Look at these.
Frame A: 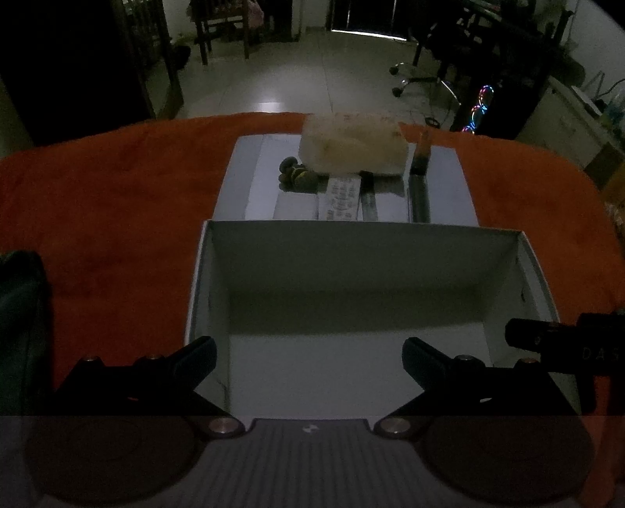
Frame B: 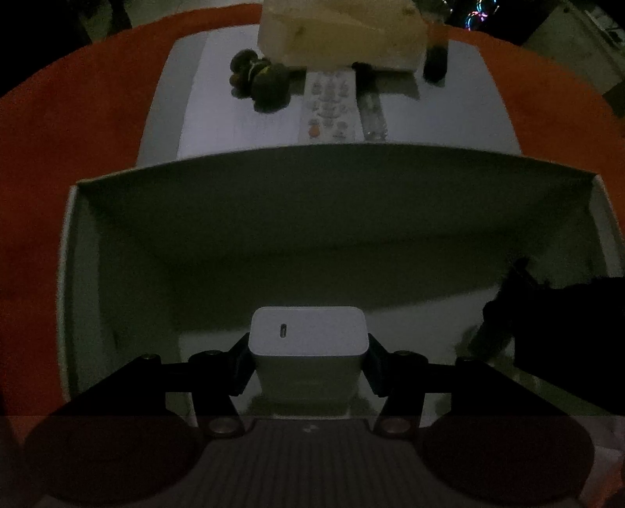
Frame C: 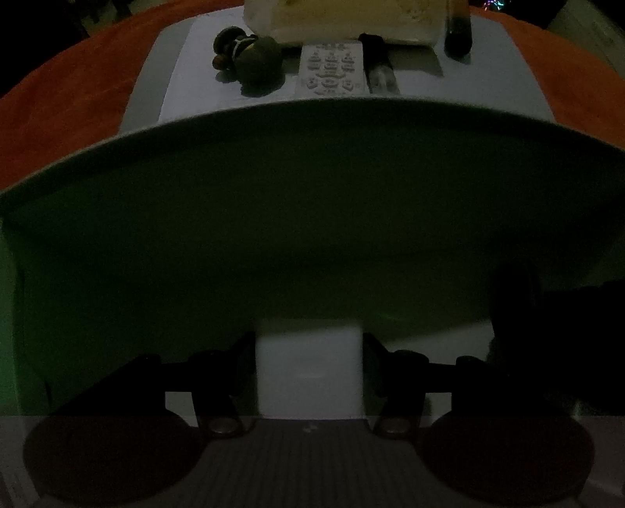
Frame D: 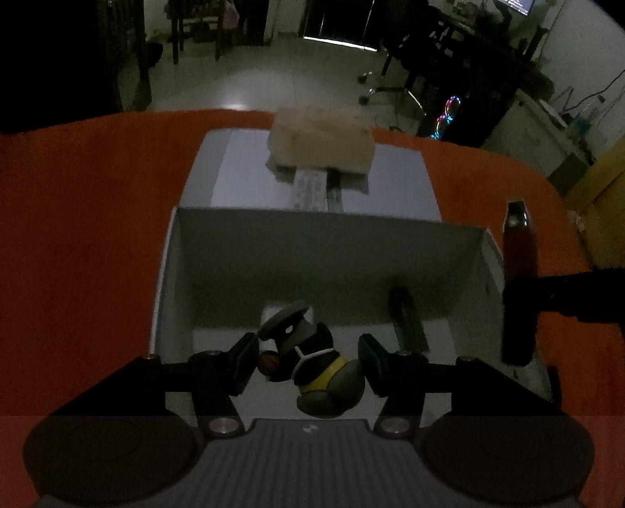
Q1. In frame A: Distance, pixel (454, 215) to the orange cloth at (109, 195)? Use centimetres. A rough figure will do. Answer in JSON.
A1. {"value_cm": 57}

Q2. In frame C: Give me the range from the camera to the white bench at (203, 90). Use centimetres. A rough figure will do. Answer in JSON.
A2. {"value_cm": 19}

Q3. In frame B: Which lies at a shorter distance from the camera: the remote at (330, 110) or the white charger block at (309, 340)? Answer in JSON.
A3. {"value": "white charger block"}

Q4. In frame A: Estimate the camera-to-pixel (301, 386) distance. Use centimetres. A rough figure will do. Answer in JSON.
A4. {"value_cm": 30}

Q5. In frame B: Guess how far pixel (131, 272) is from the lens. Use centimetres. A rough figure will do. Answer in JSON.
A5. {"value_cm": 14}

